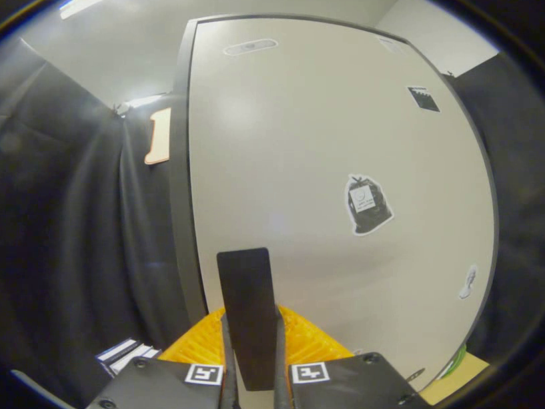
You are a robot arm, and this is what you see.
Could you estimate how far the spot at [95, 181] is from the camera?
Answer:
0.620 metres.
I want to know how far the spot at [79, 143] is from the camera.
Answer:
0.539 metres.
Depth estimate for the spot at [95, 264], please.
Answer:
0.531 metres.
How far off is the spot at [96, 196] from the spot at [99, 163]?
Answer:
0.160 metres.
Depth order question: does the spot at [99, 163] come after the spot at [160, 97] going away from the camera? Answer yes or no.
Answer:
No.
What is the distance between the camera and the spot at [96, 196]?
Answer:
0.614 metres.
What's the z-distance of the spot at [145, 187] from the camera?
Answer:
0.775 metres.
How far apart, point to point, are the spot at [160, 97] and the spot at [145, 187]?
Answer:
0.600 metres.
